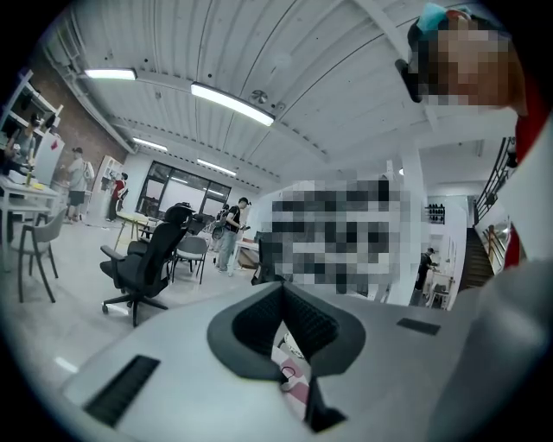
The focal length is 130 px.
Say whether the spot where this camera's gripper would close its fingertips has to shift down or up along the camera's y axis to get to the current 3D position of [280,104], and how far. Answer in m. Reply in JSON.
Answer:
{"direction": "up", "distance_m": 1.732}

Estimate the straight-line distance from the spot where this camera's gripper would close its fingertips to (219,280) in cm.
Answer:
260.6

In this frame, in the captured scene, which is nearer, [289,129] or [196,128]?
[289,129]

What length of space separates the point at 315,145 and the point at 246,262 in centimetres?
336.4

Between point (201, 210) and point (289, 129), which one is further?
point (201, 210)

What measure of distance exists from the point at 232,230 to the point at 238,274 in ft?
3.272

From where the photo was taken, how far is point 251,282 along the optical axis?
1.643m

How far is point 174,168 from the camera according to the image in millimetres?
3720

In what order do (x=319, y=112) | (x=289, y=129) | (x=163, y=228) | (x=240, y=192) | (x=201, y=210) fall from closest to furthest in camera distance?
(x=163, y=228) → (x=319, y=112) → (x=289, y=129) → (x=201, y=210) → (x=240, y=192)

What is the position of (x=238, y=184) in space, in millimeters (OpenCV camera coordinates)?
(-1580, -1335, 4747)

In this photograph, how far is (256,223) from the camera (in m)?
4.902

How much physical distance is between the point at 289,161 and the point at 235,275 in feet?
9.707

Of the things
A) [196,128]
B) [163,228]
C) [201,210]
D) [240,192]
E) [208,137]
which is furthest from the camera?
[240,192]

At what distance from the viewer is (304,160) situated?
284.0cm

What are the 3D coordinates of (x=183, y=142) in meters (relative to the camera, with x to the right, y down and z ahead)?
(-2.557, -2.043, 2.717)

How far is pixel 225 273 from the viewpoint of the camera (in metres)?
2.583

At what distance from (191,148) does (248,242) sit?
2984 mm

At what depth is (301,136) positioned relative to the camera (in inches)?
82.65

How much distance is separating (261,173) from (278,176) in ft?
1.846

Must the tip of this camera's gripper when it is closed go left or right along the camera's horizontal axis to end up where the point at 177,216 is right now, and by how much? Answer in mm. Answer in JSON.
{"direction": "left", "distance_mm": 791}

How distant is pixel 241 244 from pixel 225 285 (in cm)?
85.4

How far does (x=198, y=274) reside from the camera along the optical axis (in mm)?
2080

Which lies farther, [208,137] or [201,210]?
[201,210]

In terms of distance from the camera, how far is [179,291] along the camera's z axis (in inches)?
54.36

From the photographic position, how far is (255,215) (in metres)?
4.876

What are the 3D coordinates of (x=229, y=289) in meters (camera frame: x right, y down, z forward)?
(-0.841, 1.183, 1.953)

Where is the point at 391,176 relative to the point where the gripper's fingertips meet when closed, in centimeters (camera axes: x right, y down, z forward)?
(98.2, -43.2, 80.1)
